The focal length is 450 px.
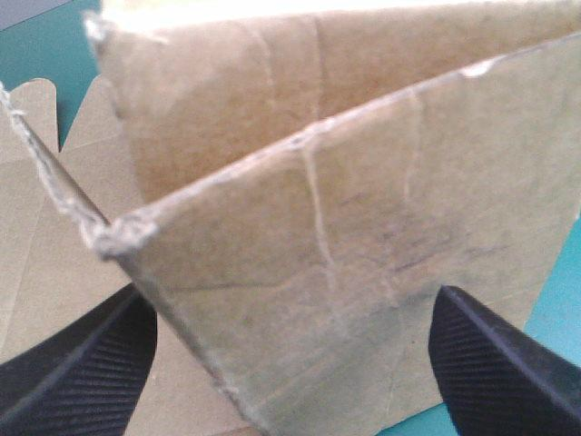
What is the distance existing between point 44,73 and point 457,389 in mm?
522

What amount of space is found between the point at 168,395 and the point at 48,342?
17.9 cm

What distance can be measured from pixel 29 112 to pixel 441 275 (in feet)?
1.47

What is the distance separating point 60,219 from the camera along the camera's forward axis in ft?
1.13

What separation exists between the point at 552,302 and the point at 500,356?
169 millimetres

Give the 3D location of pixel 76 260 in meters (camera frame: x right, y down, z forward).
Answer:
(-0.148, 0.044, 0.315)

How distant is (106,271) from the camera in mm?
303

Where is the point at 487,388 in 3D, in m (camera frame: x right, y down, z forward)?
(0.040, 0.039, 0.092)

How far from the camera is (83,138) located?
0.40 m

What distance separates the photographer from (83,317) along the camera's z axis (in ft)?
0.32

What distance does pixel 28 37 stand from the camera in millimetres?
553

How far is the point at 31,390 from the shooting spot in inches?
2.75

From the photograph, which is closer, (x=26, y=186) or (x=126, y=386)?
(x=126, y=386)

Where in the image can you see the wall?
[345, 263]

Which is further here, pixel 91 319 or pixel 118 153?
pixel 118 153

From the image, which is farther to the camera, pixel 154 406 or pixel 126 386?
pixel 154 406

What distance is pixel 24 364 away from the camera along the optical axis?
78 mm

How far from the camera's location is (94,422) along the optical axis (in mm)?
88
